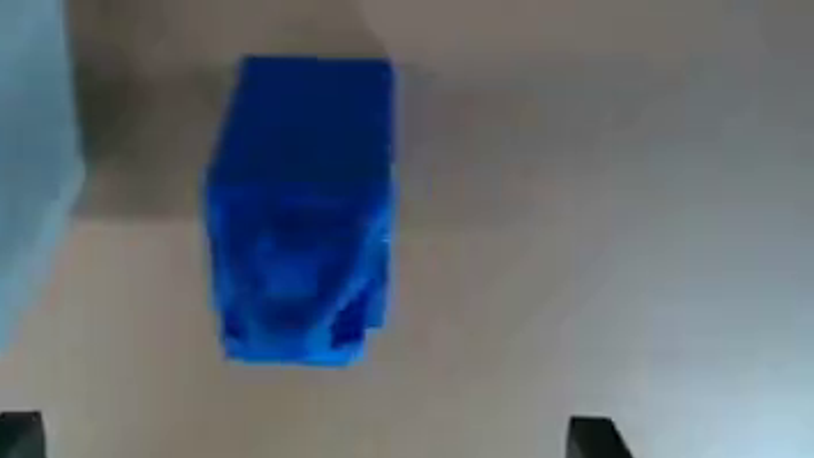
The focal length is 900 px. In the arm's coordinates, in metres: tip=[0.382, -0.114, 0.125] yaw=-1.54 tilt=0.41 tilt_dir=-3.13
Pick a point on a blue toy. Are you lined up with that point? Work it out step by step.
Blue toy: at (300, 185)
Spot straight below the gripper: (327, 235)
Gap right in the picture ≈ -0.007 m
Gap up in the picture ≈ 0.006 m
Picture right, in the arm's axes = (cos(yaw), sin(yaw)) = (cos(-1.54), sin(-1.54)) = (0.031, -1.000)
Picture up, in the arm's axes = (-sin(yaw), cos(yaw)) = (1.000, 0.031)
Move = gap right × picture right + gap up × picture up = -0.007 × (0.031, -1.000) + 0.006 × (1.000, 0.031) = (0.006, 0.007) m
Target = tip + move = (0.382, -0.114) + (0.006, 0.007) = (0.388, -0.107) m
Distance to move = √(0.006² + 0.007²) = 0.009 m
Lined up (within 0.02 m)? 0.009 < 0.02, so yes
